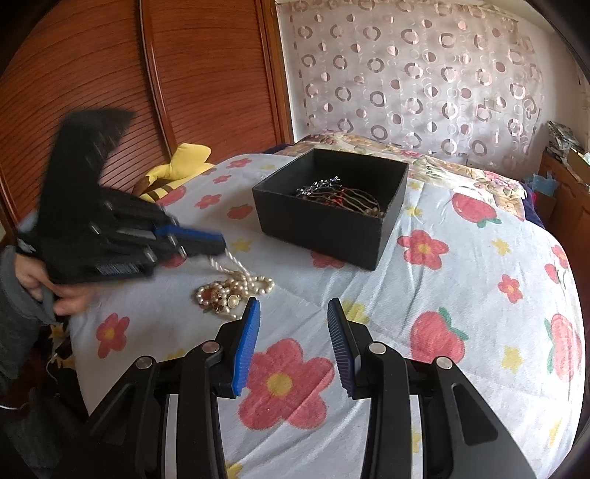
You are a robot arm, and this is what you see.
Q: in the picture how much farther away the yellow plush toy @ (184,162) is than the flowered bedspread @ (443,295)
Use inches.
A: Around 18.7 inches deeper.
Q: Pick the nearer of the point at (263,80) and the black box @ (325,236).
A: The black box @ (325,236) is closer to the camera.
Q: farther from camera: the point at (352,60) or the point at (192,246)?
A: The point at (352,60).
